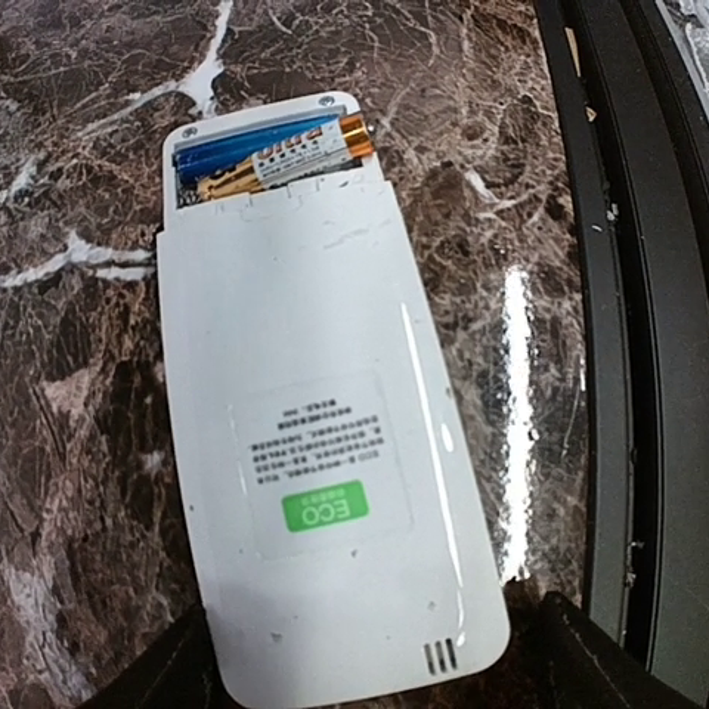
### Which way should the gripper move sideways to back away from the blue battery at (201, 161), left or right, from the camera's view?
right

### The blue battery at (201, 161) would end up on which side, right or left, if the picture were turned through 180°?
right

